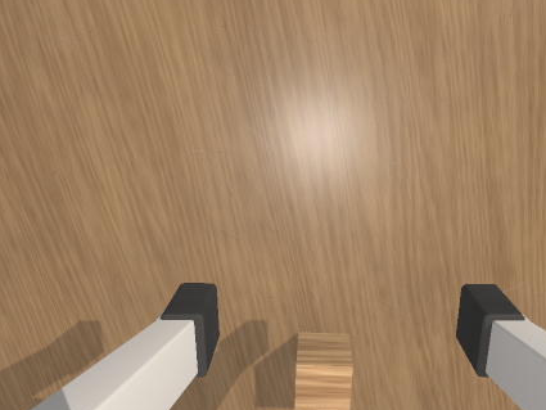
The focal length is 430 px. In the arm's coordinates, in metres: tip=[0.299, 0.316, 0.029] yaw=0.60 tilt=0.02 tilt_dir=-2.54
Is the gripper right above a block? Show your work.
Block: pixel (323, 373)
Going straight down, the gripper lands at: (330, 215)
Gap right in the picture ~ -0.003 m
Gap up in the picture ~ -0.075 m
Picture right, in the arm's axes = (cos(yaw), sin(yaw)) = (cos(0.60), sin(0.60)) = (0.825, 0.565)
Picture up, in the arm's axes = (-sin(yaw), cos(yaw)) = (-0.565, 0.825)
Move = gap right * picture right + gap up * picture up = -0.003 * (0.825, 0.565) + (-0.075) * (-0.565, 0.825) = (0.040, -0.064) m
Target = tip + move = (0.299, 0.316) + (0.040, -0.064) = (0.339, 0.252) m
Length of the move = sqrt(0.040**2 + (-0.064)**2) = 0.075 m
Lined up (within 0.02 m)? 0.075 >= 0.02, so no
